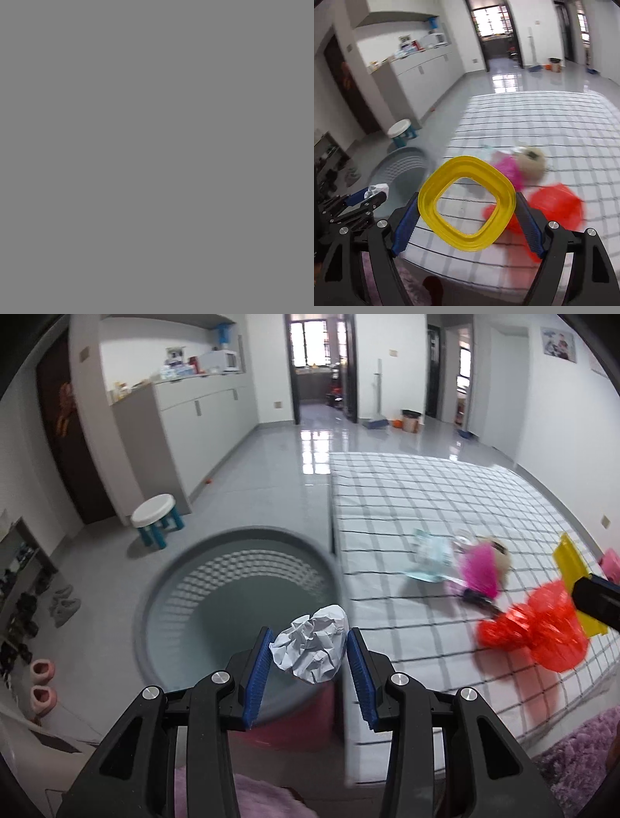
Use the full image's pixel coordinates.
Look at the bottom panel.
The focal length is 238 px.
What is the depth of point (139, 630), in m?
0.22
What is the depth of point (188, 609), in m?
0.34
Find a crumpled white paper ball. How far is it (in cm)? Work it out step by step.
Pixel: (312, 647)
Opposite edges: (275, 665), (347, 635)
Size in the image = √((347 - 275)² + (665 - 635)²) = 78 px
True size ≈ 3.7 cm
Distance from the camera = focal length · true size / size in the image = 238 · 3.7 / 78 = 11.3 cm
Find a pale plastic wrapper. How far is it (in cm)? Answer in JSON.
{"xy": [430, 558], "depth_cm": 25.5}
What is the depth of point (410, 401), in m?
2.24
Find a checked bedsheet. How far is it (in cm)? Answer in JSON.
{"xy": [427, 500], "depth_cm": 40.5}
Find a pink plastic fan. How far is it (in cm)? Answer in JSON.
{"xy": [480, 571], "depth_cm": 23.5}
